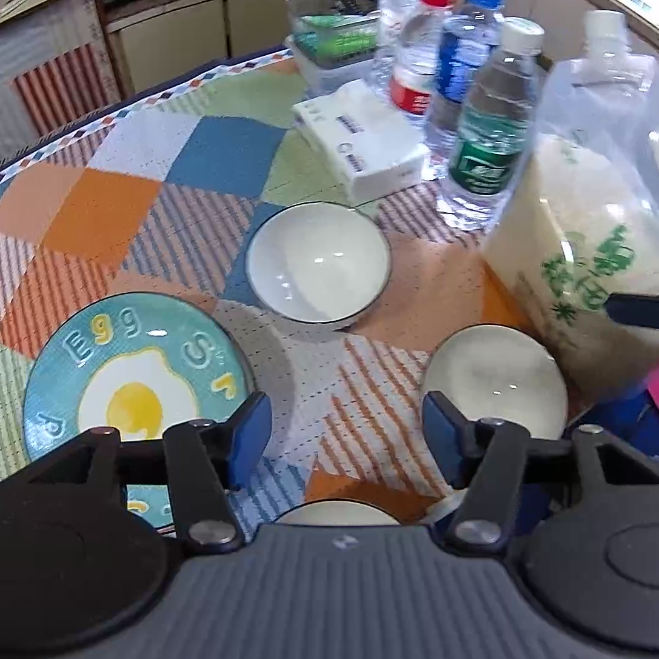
Operator: What sign is the teal plate at (136, 362)'s horizontal offset from centre if rightward counts as positive, negative or positive?
(a) negative (b) positive
Robot: a
Operator: To get the teal plate at (136, 362) more centred, should the arm rotate the camera a bit right?
(a) no (b) yes
Robot: a
Operator: Suppose the patterned cloth at (156, 196) gets flicked horizontally so it crosses the whole picture before leaving. Does it go left or right?
(a) right (b) left
Robot: a
